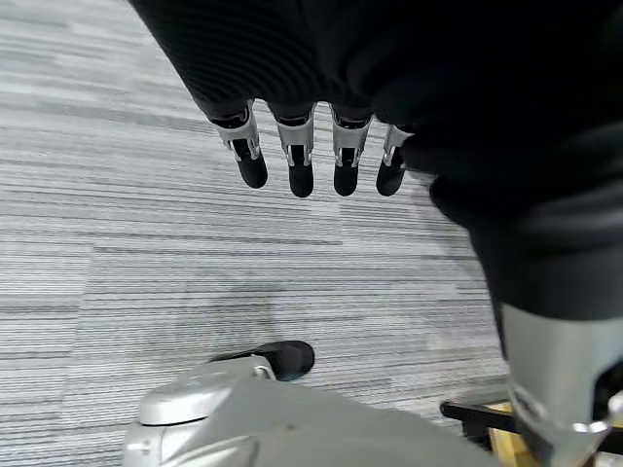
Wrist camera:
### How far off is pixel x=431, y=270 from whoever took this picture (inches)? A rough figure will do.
27 inches.

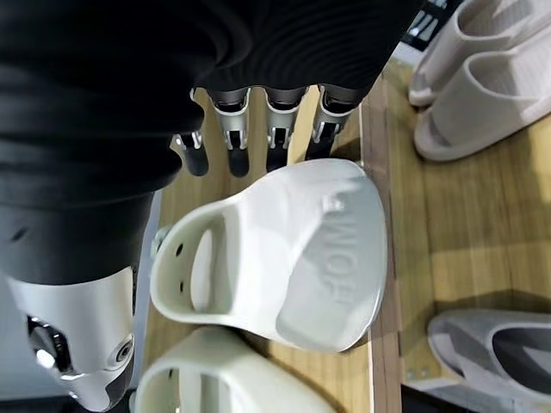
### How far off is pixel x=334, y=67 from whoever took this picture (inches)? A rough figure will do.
3 inches.

